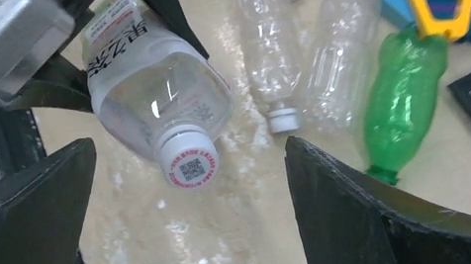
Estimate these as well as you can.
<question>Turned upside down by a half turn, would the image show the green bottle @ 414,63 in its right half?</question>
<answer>no</answer>
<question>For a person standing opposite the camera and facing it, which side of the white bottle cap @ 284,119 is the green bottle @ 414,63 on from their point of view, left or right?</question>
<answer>left</answer>
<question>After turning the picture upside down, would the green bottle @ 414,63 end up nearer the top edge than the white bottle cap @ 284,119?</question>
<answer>no</answer>
